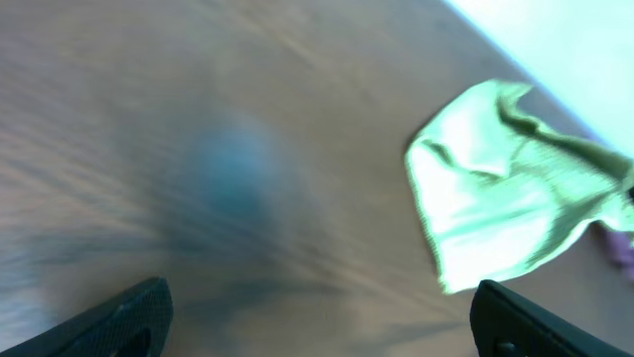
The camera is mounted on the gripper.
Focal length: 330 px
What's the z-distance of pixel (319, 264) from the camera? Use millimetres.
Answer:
218
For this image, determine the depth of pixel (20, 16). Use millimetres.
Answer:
176
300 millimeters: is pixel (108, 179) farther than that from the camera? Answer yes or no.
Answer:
no
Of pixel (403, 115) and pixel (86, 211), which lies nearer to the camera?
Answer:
pixel (86, 211)
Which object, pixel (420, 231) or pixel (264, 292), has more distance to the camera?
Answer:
pixel (420, 231)
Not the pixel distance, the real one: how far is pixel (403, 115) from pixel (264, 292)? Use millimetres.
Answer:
238
